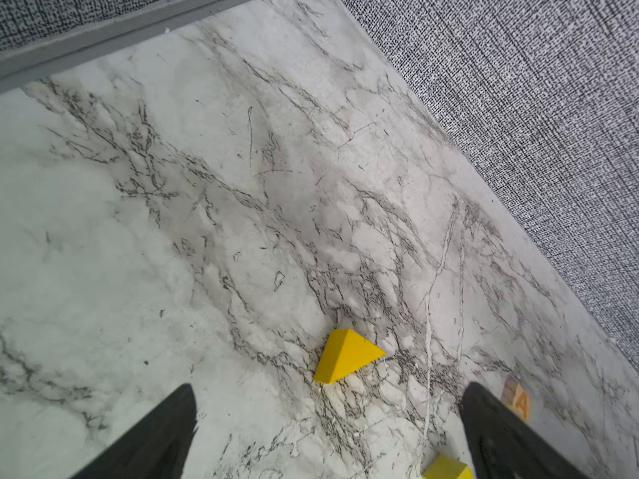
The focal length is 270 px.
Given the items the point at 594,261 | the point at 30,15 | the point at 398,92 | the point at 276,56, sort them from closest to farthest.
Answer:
the point at 30,15 → the point at 276,56 → the point at 398,92 → the point at 594,261

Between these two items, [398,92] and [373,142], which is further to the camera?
[398,92]

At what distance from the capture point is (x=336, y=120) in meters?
0.31

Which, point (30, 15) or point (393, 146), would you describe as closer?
point (30, 15)

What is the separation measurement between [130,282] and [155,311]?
24mm

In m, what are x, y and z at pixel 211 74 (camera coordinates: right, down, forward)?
(-0.099, -0.141, 0.254)

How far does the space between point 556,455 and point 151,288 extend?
0.691 feet

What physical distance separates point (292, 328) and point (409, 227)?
18.0 centimetres

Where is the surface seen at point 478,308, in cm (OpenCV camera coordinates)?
(19.9, 8.1, 33.2)

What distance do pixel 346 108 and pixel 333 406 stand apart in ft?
0.96

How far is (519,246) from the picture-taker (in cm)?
41.7

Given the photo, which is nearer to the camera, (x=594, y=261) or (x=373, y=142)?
(x=373, y=142)

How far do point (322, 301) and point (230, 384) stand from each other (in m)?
0.09

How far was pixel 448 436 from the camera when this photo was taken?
0.26 m

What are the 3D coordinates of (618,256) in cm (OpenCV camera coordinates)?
(49.0, 2.5, 42.8)

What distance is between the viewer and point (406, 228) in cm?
31.4

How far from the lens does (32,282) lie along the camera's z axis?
0.529 feet

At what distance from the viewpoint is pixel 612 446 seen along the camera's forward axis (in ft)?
1.26

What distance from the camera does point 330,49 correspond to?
34.2 centimetres

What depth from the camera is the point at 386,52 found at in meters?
0.42

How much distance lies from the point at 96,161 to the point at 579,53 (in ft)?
1.68

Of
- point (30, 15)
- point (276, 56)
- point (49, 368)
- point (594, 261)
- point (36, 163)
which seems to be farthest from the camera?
point (594, 261)

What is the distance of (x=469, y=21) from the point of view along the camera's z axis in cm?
35.8
